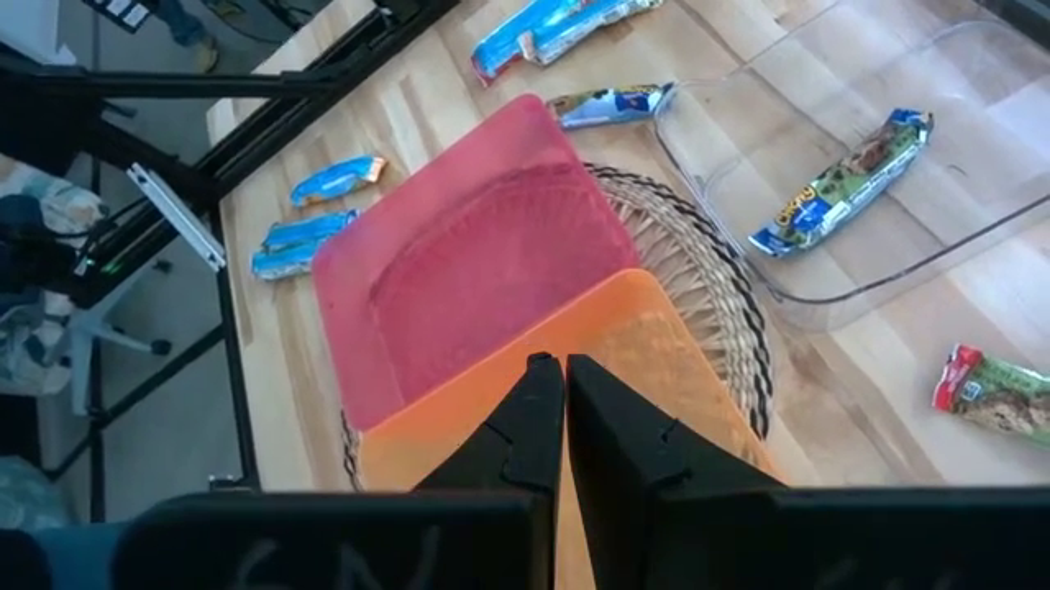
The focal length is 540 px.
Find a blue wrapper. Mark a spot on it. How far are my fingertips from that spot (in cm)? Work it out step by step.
Where the fingertips would meet: at (573, 383), depth ≈ 10.9 cm
Blue wrapper: at (855, 181), depth ≈ 34.8 cm
Forward = object depth - fingertip depth = 34.8 - 10.9 = 23.9 cm
Right of the fingertips ≈ 20.8 cm
Down from the fingertips ≈ -9.1 cm
Straight-line distance = √(forward² + right² + down²) = √(23.9² + 20.8² + (-9.1)²) = 33.0 cm
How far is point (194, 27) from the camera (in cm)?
269.3
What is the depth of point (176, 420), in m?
1.906
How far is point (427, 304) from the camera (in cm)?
49.9
